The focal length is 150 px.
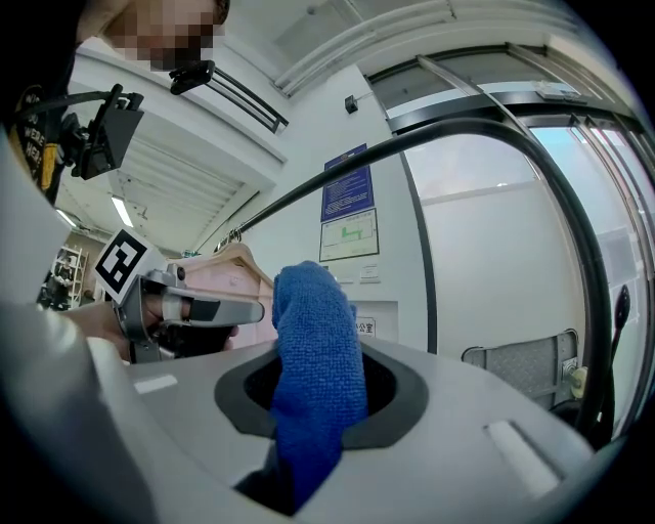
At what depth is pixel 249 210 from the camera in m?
1.570

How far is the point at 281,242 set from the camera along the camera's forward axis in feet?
3.248

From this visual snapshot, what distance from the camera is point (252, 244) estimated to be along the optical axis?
127.9 centimetres

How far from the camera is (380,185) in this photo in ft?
2.085

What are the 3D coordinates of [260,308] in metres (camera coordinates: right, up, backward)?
(-0.075, -0.056, -0.162)

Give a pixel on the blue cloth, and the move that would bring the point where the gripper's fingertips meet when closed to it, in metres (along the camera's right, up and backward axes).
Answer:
(312,353), offset (0.001, 0.015, 0.051)

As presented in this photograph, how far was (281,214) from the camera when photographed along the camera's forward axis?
3.543ft

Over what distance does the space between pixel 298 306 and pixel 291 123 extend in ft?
8.229

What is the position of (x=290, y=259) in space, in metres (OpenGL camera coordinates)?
(-0.217, -0.001, -0.890)

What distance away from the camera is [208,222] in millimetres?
2476

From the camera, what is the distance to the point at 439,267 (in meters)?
0.687

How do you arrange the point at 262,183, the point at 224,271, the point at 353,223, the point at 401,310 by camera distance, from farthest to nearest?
the point at 262,183, the point at 353,223, the point at 401,310, the point at 224,271

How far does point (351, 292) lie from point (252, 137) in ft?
5.016

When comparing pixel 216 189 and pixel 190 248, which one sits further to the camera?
pixel 190 248

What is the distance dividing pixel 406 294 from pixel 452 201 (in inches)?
27.08

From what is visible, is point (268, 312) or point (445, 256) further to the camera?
point (445, 256)

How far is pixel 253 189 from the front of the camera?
1549 millimetres

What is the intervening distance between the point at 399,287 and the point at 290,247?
655mm
